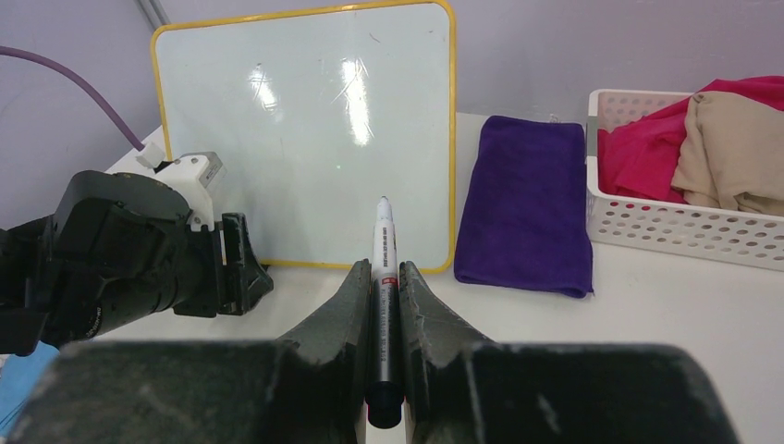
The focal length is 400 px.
Question: What's the left-right separation from the fingertips to the whiteboard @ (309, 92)? (Unit: cm) A rough figure will do. Answer in JSON. Use signs: + is right.
Answer: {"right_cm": -8}

Question: Which one is closer to the fingertips here, the basket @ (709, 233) or the marker? Answer in JSON.
Answer: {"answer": "marker"}

Question: Depth reading at the whiteboard? (Unit: cm) A rough figure will do. Answer in JSON.
Answer: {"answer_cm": 42}

